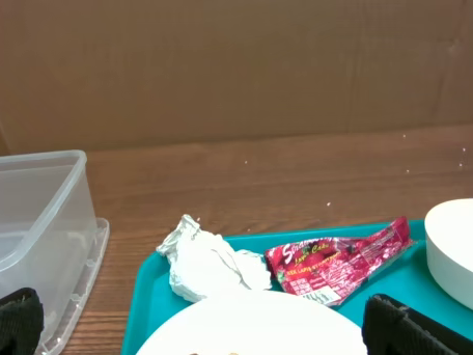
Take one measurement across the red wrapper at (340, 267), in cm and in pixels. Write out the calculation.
Physical span: about 11.2 cm
Opposite edges: (279, 282), (401, 253)
Apparent span = sqrt((401 - 279)^2 + (282 - 253)^2) = 125 px
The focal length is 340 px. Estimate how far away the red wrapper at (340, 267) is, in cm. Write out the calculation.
Distance = focal length * physical span / apparent span = 340 * 11.2 / 125 = 30.5 cm
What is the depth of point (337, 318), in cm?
24.5
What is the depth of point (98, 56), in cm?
56.0
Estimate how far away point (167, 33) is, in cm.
53.3
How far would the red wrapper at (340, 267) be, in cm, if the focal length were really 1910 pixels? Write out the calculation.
Distance = focal length * physical span / apparent span = 1910 * 11.2 / 125 = 171.1 cm
